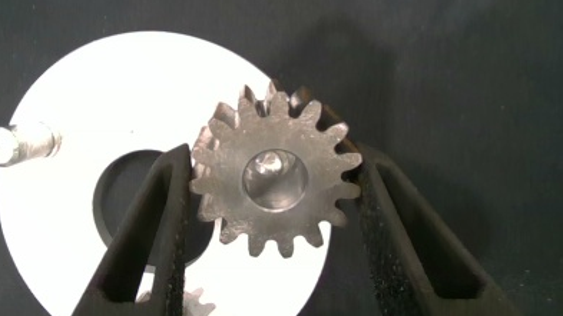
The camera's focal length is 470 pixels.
the surface at 419,15 distance from lens - 167 mm
the surface at 189,308 depth value - 182 mm
3D dist the surface at 32,10 to the surface at 247,220 - 134 mm
the surface at 298,150 z distance from camera - 107 mm
camera range to the surface at 221,205 - 110 mm
depth difference (the surface at 32,10 farther than the surface at 347,183) - 66 mm
range to the surface at 247,220 - 112 mm
